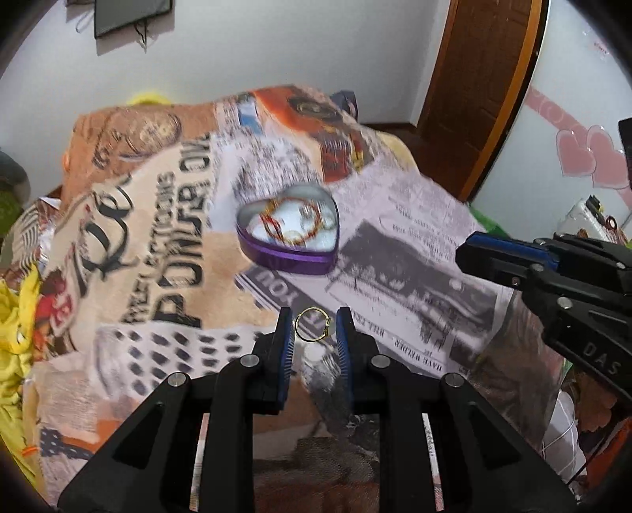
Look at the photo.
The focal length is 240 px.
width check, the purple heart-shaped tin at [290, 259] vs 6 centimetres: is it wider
Yes.
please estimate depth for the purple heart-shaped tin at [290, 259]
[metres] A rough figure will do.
0.21 metres.
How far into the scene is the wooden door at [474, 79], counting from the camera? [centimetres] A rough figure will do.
115 centimetres.
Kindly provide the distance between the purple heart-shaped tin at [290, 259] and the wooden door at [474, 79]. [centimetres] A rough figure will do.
200 centimetres.
